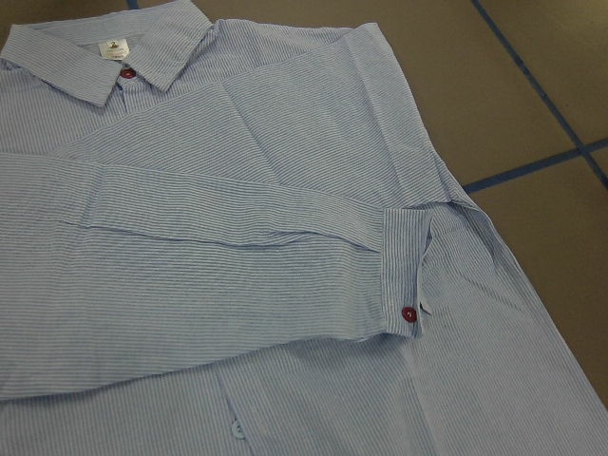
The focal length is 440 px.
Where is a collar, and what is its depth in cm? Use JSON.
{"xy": [43, 47], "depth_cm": 40.0}
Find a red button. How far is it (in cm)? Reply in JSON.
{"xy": [408, 313], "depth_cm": 34.4}
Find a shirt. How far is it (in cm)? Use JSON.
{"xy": [250, 265], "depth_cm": 34.9}
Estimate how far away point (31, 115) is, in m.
0.379
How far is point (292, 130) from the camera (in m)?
0.417
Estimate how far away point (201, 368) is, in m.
0.315
